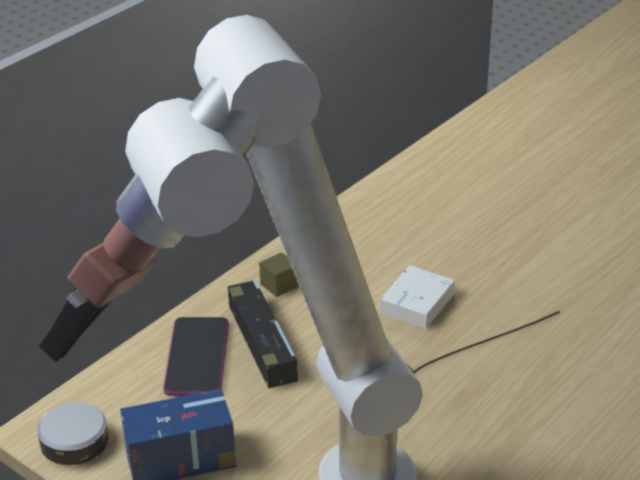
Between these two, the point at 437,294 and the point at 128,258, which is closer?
the point at 128,258

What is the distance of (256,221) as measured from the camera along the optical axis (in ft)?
8.37

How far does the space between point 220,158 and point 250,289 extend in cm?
73.8

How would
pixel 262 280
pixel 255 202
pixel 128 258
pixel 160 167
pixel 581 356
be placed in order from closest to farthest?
pixel 160 167, pixel 128 258, pixel 581 356, pixel 262 280, pixel 255 202

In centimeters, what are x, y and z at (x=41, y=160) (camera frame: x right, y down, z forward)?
(-42.1, -12.0, 205.1)

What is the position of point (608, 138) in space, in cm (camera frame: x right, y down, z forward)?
(48.2, -17.0, 226.5)

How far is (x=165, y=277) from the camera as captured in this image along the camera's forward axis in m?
2.40

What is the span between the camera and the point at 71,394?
1.77 meters

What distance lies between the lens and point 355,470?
61.52 inches

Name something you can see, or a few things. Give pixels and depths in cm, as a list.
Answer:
- block (277, 275): 190.6 cm

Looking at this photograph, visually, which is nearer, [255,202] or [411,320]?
[411,320]

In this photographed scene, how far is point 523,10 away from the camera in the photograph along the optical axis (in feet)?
14.85

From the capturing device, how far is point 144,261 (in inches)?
48.91

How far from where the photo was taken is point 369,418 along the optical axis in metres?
1.48

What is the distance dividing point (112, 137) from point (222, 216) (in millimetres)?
1005

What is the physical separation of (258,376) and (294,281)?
0.19m

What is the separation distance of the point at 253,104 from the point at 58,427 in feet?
2.10

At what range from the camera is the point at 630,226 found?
205.9 centimetres
